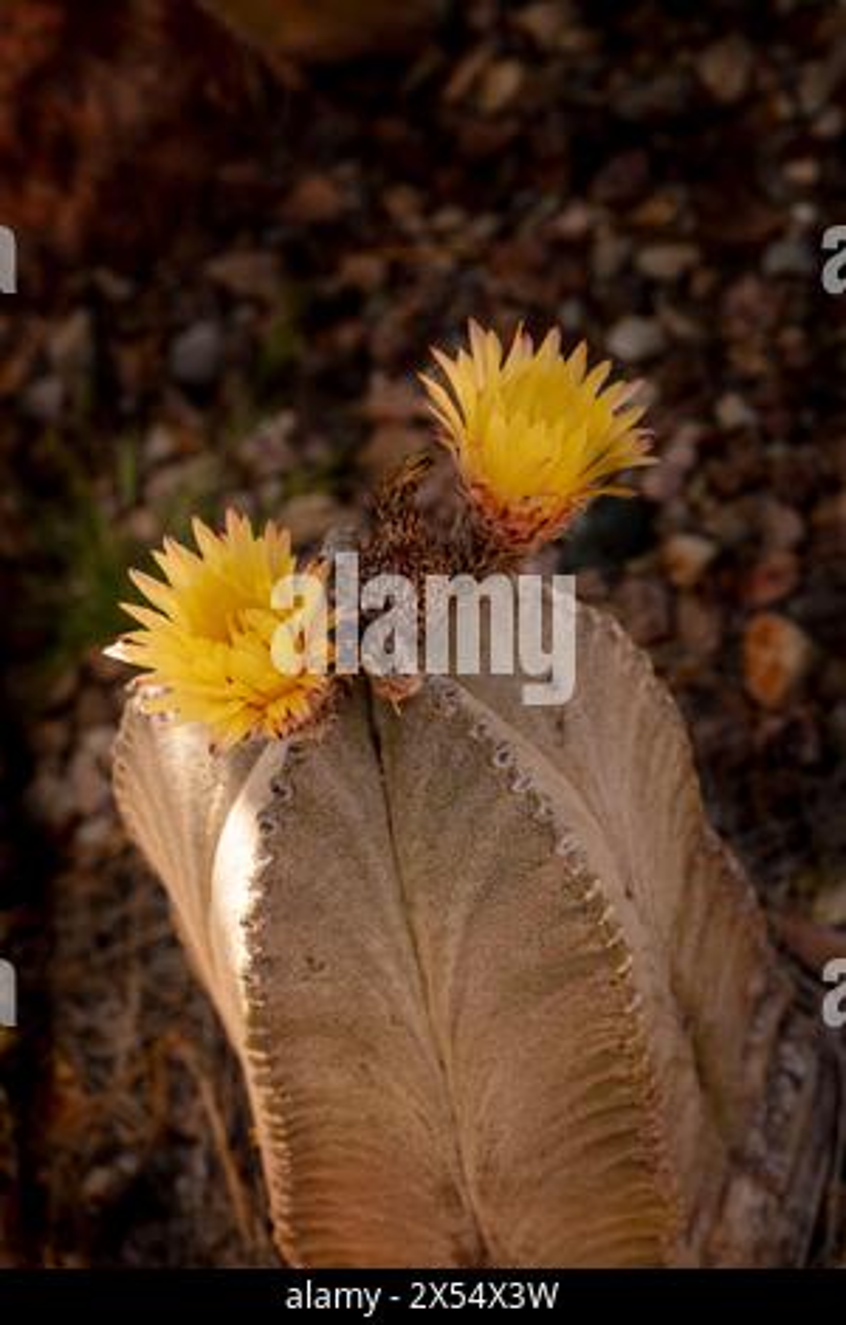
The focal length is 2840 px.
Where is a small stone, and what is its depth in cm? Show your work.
Pixel: (774, 658)
Opposite edges: (771, 706), (776, 613)
Span in the image = sqrt((776 - 771)^2 + (706 - 613)^2) = 93 px
Real span ≈ 2.7 cm
Depth = focal length * real span / span in the image = 2840 * 2.7 / 93 = 82.5 cm
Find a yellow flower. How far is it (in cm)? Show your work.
Pixel: (227, 635)
Opposite edges: (195, 520), (269, 734)
Span in the image = sqrt((269 - 195)^2 + (734 - 520)^2) = 226 px
Real span ≈ 4.2 cm
Depth = focal length * real span / span in the image = 2840 * 4.2 / 226 = 52.8 cm
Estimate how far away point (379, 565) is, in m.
0.54
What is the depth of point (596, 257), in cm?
93.8
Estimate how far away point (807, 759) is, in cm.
80.3
